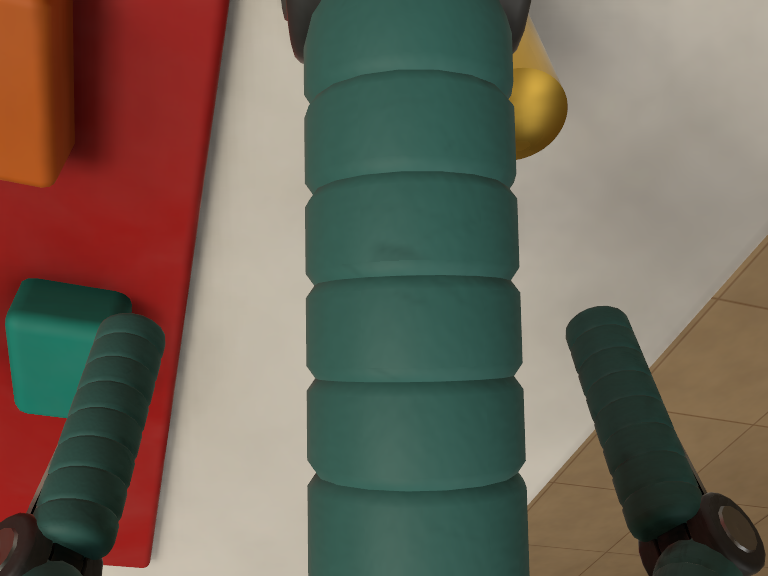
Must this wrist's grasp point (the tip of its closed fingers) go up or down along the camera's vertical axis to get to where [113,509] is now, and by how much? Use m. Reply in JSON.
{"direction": "down", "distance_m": 0.050}

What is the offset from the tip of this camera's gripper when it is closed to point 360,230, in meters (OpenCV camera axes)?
(0.001, 0.009, -0.091)

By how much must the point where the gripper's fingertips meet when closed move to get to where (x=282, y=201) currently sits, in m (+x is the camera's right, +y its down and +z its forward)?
(-0.033, -0.018, 0.115)

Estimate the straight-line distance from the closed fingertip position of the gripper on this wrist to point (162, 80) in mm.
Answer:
106

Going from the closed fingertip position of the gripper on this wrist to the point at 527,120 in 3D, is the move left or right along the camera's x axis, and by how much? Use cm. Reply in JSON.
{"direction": "right", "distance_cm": 3.2}

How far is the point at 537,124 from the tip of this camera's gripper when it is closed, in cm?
4.2

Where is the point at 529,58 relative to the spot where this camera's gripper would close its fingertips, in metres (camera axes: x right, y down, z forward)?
(0.032, -0.034, 0.010)

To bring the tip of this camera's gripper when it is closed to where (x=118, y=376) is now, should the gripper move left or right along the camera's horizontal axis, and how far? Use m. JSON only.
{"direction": "left", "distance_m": 0.048}

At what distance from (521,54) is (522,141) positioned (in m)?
0.018

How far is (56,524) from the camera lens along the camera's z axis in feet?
0.362

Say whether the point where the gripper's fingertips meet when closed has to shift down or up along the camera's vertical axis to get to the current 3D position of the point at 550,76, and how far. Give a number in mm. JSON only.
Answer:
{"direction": "up", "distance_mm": 30}

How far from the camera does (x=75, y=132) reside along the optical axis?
0.699 ft

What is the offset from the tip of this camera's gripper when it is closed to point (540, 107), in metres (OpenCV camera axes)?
(0.035, -0.024, 0.011)

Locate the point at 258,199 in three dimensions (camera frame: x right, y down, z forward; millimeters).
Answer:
(-44, -31, 244)

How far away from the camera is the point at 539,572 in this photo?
2249 millimetres

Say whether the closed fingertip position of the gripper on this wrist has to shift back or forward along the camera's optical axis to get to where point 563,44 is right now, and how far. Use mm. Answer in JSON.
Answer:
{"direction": "forward", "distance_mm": 78}

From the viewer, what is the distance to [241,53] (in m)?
0.206

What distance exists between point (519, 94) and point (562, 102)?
0.010 m

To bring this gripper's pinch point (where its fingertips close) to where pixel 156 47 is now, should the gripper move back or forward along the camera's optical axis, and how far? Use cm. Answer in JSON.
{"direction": "forward", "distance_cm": 6.5}
